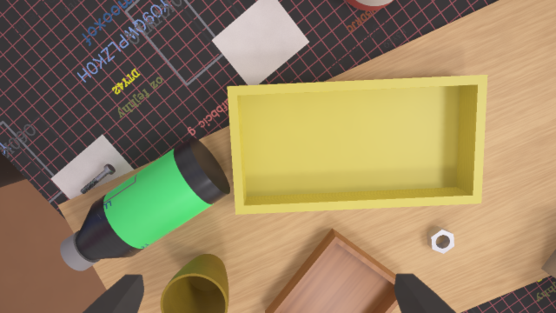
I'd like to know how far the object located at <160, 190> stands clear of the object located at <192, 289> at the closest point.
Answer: 30 mm
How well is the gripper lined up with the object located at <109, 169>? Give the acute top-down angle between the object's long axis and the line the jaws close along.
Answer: 39°
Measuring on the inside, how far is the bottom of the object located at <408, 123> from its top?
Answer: 27 mm
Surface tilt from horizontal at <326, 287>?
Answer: 0°
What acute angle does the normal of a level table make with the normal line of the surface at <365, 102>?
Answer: 0°
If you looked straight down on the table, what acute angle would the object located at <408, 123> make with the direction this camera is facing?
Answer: 90°
